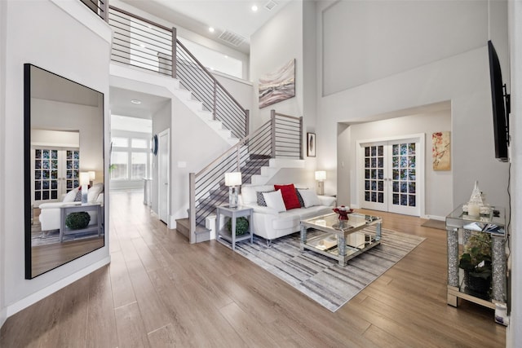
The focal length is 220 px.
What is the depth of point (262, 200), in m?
3.846
